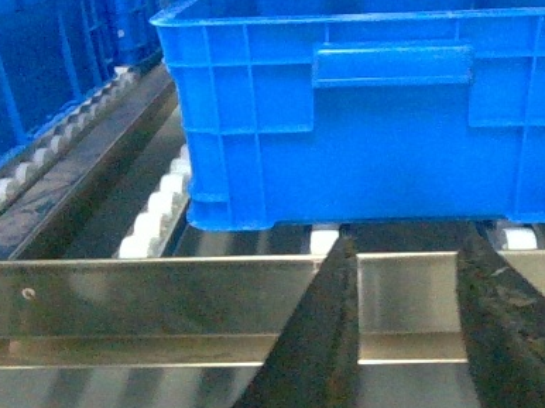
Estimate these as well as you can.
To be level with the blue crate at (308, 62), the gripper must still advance 10.8 inches.
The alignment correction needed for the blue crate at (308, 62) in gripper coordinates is 1.1 inches left and 2.1 inches down.
